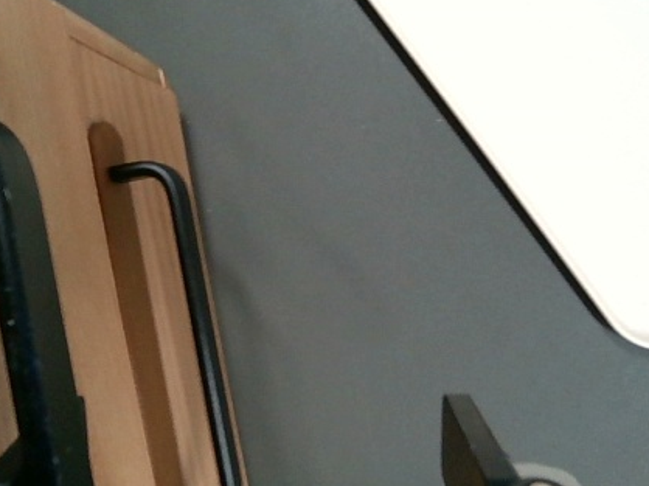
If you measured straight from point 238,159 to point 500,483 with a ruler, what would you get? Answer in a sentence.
The direct distance between point 238,159 and point 500,483 works out to 311 mm.
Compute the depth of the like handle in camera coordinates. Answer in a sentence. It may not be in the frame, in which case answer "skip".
From the lens, the like handle is about 262 mm away.
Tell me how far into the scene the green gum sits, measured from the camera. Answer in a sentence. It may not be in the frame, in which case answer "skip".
skip
